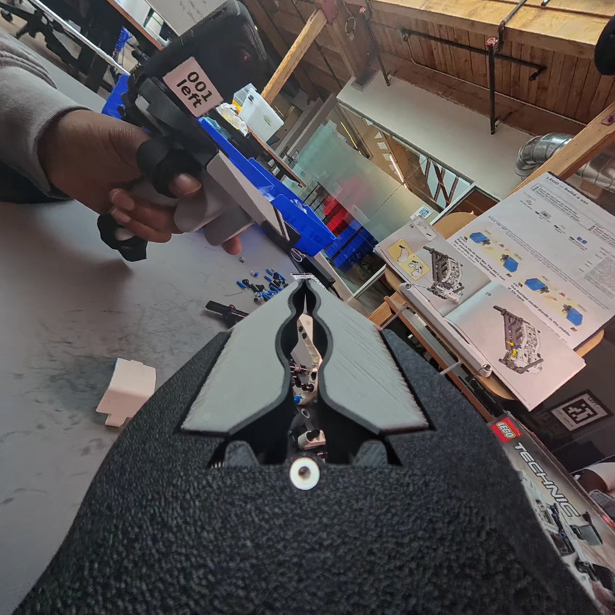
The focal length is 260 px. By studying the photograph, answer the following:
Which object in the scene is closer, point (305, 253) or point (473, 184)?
point (305, 253)

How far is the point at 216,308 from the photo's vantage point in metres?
0.289

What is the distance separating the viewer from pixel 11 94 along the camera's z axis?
0.178 meters

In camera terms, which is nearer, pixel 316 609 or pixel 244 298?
pixel 316 609

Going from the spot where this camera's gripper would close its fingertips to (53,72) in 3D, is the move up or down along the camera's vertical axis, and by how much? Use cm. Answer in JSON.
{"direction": "up", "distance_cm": 40.7}

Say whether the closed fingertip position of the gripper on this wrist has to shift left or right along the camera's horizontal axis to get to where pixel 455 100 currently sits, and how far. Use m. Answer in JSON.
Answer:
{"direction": "right", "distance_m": 2.296}

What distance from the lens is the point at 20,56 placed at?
0.191m

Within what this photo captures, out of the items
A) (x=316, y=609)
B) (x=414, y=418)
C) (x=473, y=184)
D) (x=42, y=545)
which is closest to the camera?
(x=316, y=609)

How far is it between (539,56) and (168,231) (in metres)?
4.613

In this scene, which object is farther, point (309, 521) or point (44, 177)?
point (44, 177)

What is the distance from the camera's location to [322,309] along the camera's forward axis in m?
0.108

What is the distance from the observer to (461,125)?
388.8cm

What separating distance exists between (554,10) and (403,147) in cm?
233.5

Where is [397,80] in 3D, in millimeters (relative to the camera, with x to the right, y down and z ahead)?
(1638, -4122, 4687)

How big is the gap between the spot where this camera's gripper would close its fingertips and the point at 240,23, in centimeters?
19.8

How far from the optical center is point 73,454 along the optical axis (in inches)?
5.22

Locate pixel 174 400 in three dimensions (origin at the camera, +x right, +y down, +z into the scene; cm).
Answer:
(-3.6, 2.5, 7.0)

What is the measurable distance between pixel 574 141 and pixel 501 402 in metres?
2.176

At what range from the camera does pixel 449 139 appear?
3.950 m

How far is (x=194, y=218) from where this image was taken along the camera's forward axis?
0.596 ft

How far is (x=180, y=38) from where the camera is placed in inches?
7.55

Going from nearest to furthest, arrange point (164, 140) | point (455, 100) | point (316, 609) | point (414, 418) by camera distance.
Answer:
point (316, 609)
point (414, 418)
point (164, 140)
point (455, 100)

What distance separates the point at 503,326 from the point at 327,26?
6.940 meters

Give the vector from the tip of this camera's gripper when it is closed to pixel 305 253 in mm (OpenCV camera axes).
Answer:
(-8, -162, 686)

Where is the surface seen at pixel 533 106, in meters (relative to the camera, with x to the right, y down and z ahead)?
(2.974, -2.645, 3.391)

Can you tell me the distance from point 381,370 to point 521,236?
0.616 metres

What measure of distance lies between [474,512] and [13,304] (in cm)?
24.5
